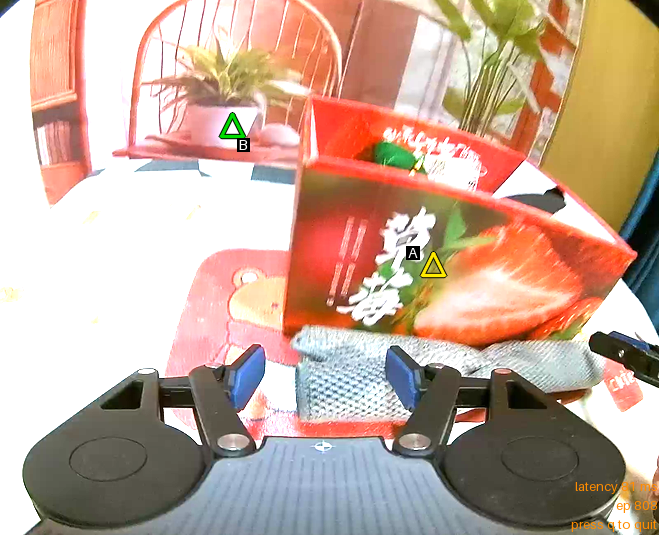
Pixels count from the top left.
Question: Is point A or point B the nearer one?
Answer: Point A

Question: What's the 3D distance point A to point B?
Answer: 50.7 centimeters

